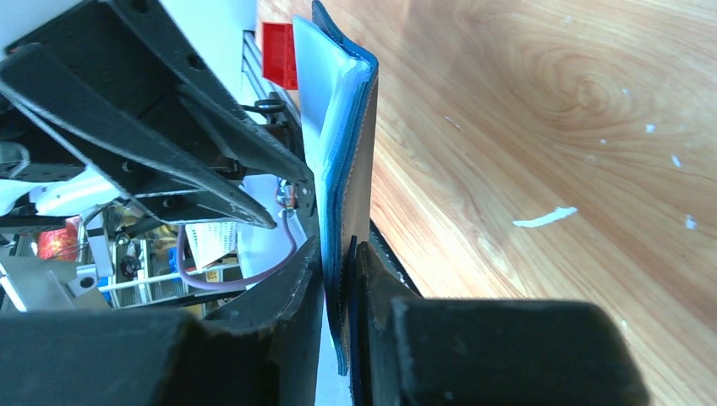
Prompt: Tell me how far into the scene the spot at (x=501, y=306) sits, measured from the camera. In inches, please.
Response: roughly 1.3 inches

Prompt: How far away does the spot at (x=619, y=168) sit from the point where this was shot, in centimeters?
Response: roughly 13.9 centimeters

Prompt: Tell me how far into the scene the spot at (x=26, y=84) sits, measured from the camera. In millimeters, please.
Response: roughly 142 millimeters

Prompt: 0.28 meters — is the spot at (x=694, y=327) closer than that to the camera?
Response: yes

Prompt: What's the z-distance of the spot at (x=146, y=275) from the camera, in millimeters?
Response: roughly 4374 millimeters

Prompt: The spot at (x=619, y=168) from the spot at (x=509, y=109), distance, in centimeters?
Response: roughly 5.8 centimeters

